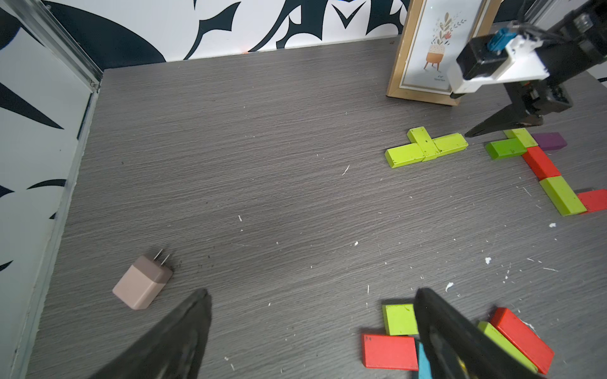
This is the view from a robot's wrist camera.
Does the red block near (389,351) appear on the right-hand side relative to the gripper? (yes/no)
yes
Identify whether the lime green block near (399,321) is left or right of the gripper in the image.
right
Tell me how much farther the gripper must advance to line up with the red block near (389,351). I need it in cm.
about 7 cm
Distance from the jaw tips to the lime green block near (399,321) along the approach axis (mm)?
about 93 mm
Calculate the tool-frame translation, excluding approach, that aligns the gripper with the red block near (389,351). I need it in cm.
9 cm to the right and 18 cm down
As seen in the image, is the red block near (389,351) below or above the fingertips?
below
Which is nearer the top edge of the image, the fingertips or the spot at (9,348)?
the fingertips
